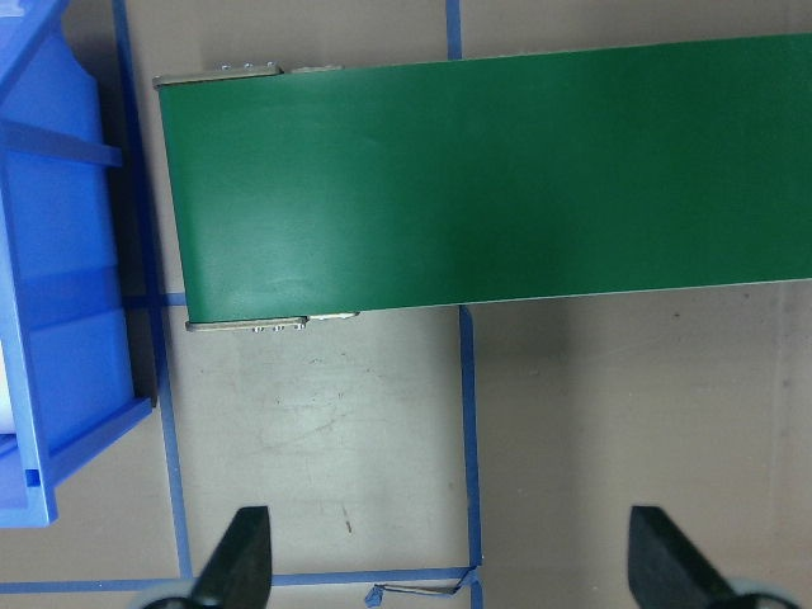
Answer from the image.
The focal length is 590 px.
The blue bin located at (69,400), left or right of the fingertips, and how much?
left: 23.1 centimetres
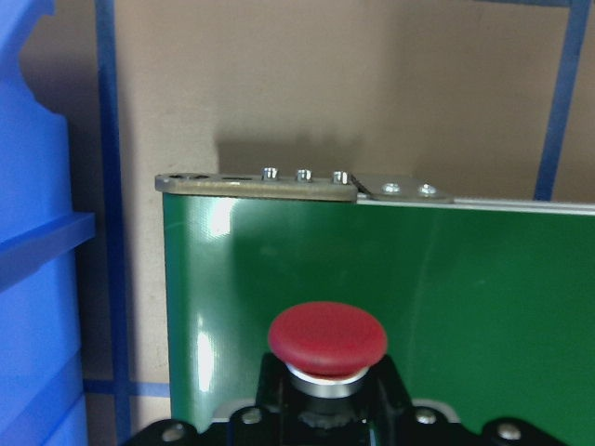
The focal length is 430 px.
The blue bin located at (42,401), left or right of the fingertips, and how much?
left: 14.6 centimetres
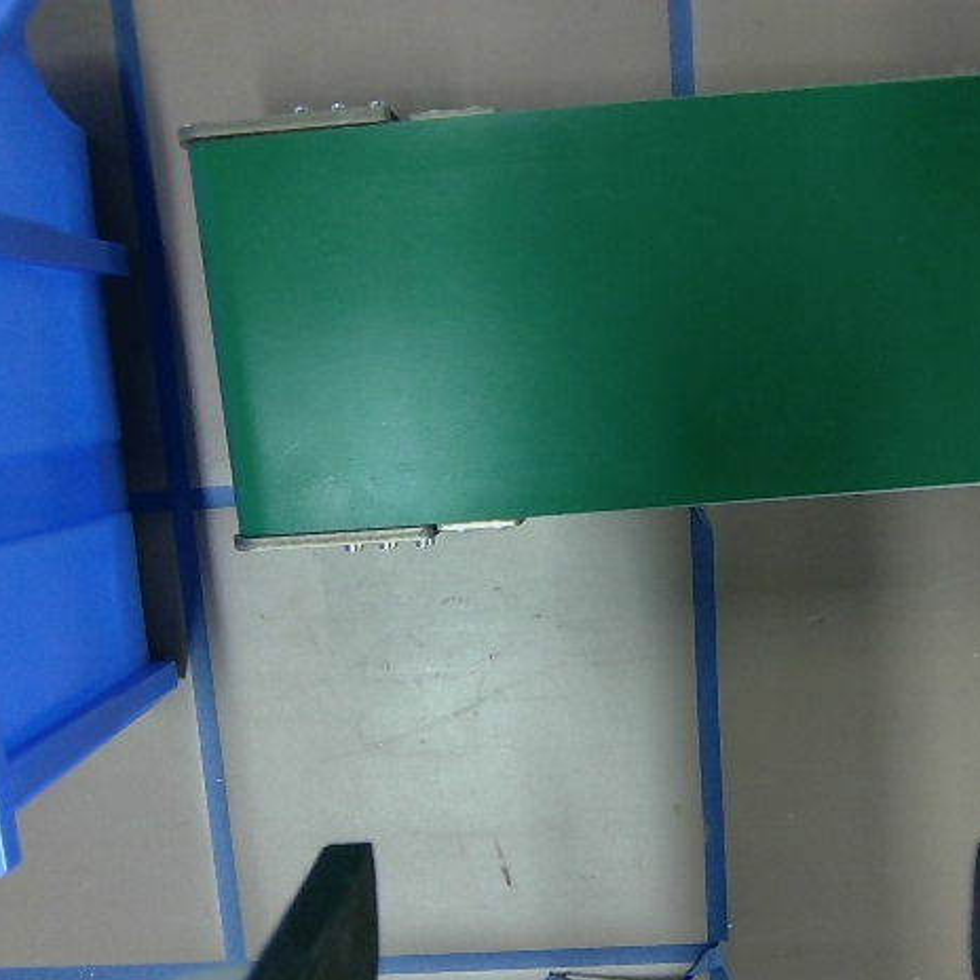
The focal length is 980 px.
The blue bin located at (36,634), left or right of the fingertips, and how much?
left: 23.1 centimetres
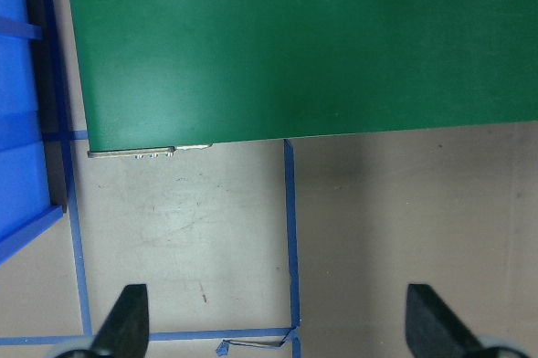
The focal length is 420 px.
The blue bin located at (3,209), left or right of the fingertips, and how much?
left: 23.1 centimetres
